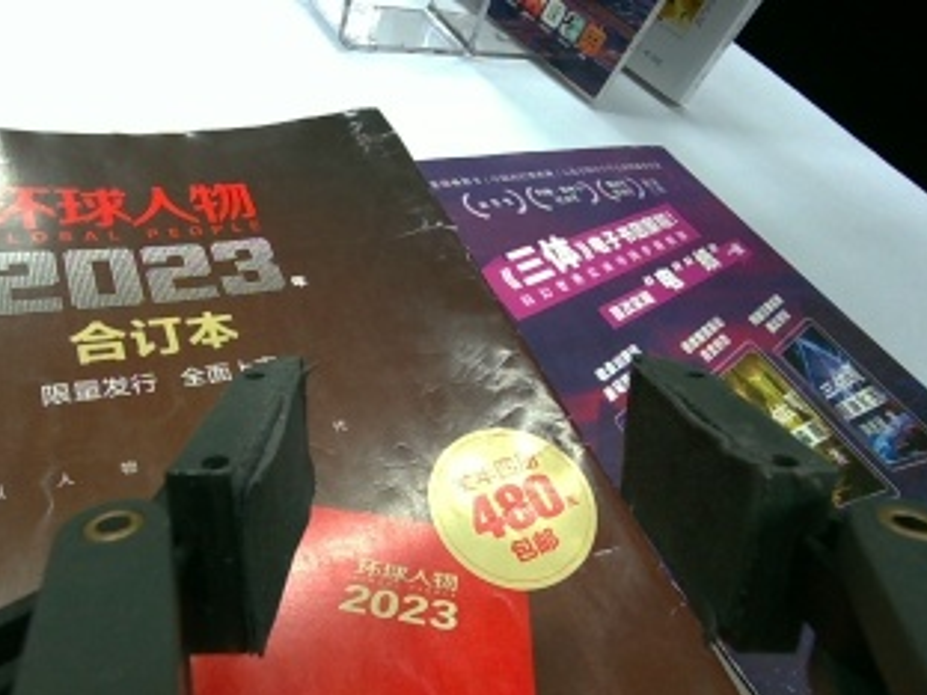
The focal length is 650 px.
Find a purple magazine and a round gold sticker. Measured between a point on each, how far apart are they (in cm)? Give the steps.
Purple magazine: pixel (628, 268), depth ≈ 25.3 cm
Round gold sticker: pixel (509, 488), depth ≈ 16.9 cm
Offset in the image plane ≈ 9.1 cm
Depth offset = 25.3 − 16.9 = 8.4 cm
Straight-line distance = √(offset in the image plane² + depth offset²) = √(9.1² + 8.4²) = 12.4 cm
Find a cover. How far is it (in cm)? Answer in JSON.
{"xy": [46, 280], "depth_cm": 16.9}
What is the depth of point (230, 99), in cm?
25.3
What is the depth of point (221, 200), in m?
0.209
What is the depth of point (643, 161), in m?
0.317
